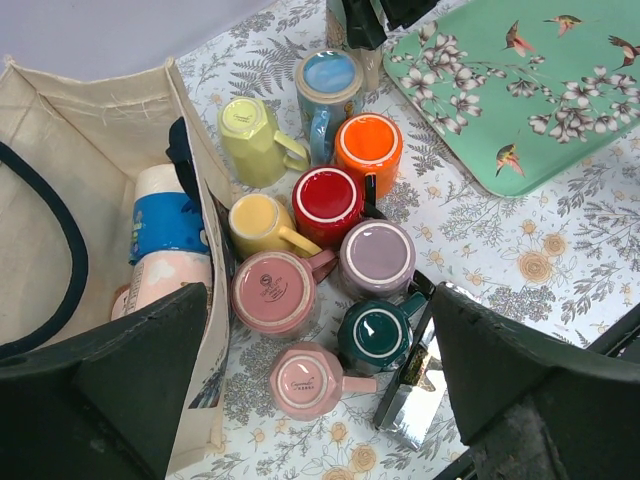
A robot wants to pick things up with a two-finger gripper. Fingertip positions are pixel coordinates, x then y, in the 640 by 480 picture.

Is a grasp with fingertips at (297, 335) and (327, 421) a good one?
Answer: Yes

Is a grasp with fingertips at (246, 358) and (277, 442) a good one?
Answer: No

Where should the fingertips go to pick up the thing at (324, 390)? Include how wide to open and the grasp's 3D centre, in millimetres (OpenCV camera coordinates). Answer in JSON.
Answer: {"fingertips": [[306, 331], [337, 418]], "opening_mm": 90, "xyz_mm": [0, 132, 395]}

